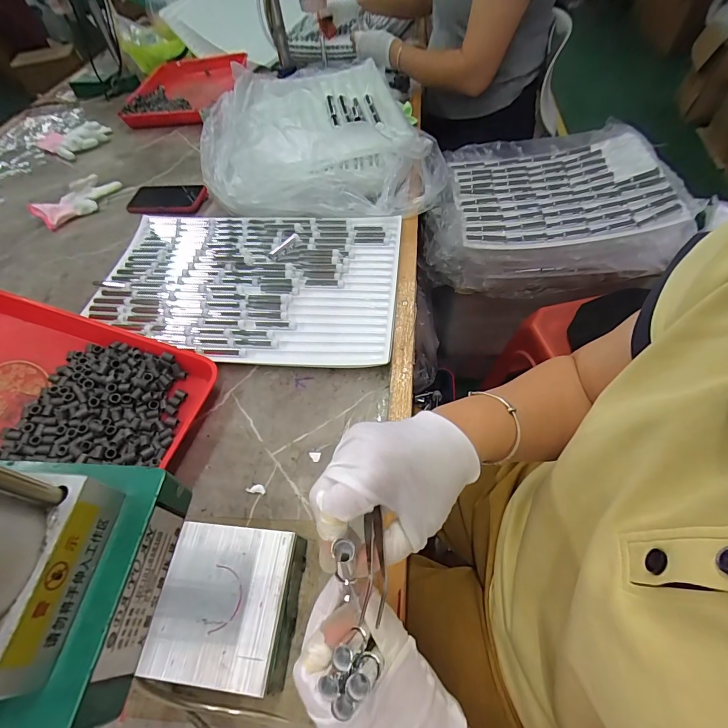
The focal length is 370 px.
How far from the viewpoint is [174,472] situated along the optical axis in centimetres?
45.0

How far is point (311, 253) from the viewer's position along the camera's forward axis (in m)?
0.610

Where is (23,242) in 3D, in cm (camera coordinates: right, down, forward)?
(-69.1, -24.6, 75.6)

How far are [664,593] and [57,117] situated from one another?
5.287ft

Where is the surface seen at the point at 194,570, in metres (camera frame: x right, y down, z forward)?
(-0.158, 0.192, 0.347)

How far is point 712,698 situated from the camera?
156 millimetres

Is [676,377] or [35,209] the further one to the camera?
[35,209]

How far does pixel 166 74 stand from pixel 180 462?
1283 millimetres

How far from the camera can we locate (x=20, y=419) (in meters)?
0.457

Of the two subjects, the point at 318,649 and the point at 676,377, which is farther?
the point at 318,649

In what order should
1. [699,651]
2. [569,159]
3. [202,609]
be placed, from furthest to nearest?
[569,159] → [202,609] → [699,651]

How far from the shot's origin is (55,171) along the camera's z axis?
91.1 cm

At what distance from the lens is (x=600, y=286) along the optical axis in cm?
85.5

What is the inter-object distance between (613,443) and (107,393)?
543mm

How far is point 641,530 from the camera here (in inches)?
8.13

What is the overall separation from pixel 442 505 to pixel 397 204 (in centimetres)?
56.3

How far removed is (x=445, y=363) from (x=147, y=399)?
2.802 ft

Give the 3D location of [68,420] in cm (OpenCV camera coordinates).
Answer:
(-36.5, 7.0, 46.1)

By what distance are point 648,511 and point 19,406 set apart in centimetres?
64.7

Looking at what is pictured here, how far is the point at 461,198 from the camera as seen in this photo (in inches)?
33.18

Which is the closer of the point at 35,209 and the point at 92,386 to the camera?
the point at 92,386

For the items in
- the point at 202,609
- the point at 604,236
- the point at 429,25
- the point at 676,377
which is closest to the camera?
the point at 676,377

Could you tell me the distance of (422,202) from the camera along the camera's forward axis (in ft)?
2.168
